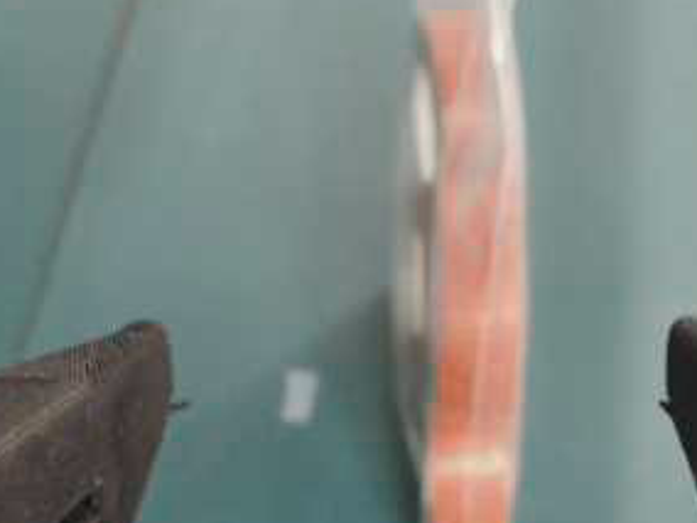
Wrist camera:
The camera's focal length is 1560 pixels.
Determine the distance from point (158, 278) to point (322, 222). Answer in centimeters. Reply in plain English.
About 5.7 cm.
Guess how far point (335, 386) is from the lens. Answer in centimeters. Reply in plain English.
Approximately 47.4 cm.
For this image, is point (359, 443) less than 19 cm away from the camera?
no
